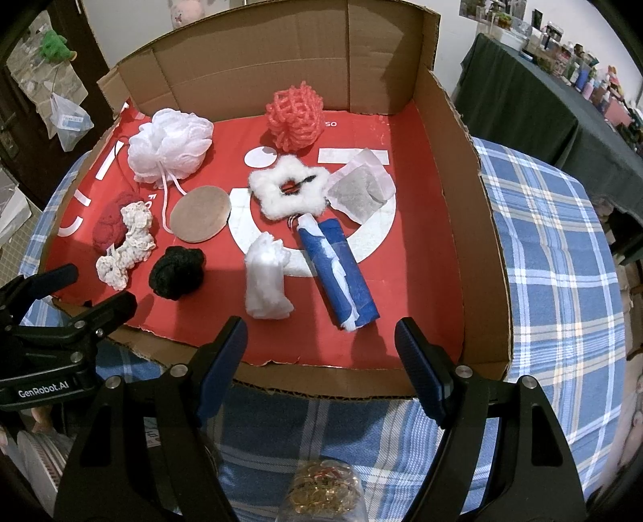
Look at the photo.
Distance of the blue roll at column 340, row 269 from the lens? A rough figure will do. 148 millimeters
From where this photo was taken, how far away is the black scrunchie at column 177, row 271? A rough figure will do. 138 millimeters
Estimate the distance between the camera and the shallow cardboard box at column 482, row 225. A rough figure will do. 101 millimeters
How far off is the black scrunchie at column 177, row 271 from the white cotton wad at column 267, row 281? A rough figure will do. 60 millimeters
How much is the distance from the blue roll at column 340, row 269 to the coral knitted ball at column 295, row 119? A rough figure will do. 124 millimeters
